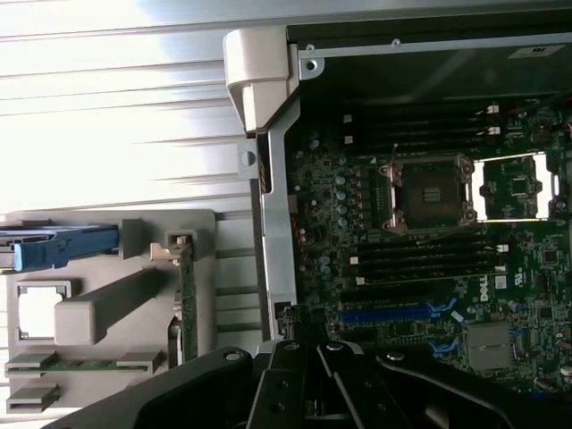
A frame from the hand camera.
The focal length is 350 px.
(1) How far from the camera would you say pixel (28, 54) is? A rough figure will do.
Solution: 14 in
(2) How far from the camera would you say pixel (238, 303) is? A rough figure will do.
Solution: 15 in
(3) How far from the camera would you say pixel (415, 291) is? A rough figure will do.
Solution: 14 in
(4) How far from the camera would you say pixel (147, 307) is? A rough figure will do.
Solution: 14 in
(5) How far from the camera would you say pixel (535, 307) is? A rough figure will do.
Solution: 14 in
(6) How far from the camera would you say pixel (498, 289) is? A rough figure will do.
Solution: 14 in
